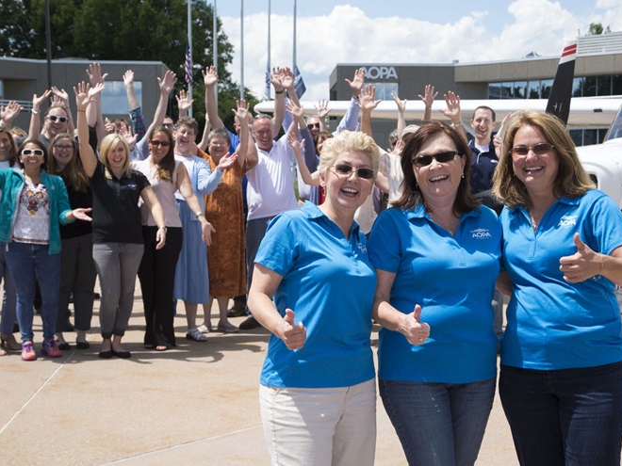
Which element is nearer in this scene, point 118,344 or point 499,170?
point 499,170

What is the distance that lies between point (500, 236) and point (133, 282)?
13.6 ft

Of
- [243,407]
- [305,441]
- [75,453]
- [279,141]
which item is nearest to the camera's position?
[305,441]

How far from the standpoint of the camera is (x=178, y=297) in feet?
22.7

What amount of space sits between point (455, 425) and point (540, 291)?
0.56m

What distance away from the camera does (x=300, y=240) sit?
8.33ft

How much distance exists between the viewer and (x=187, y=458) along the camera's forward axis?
3.87 meters

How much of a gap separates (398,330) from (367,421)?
39 cm

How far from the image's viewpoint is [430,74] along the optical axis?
152 feet

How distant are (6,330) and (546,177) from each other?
5.23 meters

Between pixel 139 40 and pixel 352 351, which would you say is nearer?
pixel 352 351

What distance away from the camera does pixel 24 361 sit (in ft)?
19.6

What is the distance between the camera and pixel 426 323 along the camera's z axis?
2.43 m

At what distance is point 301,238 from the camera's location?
254cm

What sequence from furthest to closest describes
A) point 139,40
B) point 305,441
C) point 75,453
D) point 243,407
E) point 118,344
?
point 139,40 > point 118,344 > point 243,407 > point 75,453 > point 305,441

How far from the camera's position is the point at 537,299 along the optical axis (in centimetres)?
253

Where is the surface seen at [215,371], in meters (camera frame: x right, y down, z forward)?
(-0.76, 1.10, 5.74)

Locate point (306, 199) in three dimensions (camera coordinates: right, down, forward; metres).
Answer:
(-0.05, -0.38, 8.12)

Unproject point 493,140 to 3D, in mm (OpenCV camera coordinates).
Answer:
(1633, -827, 6454)

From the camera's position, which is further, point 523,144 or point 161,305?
point 161,305

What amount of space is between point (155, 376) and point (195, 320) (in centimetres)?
177

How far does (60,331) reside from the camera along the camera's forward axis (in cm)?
650

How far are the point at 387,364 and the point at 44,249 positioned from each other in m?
4.20
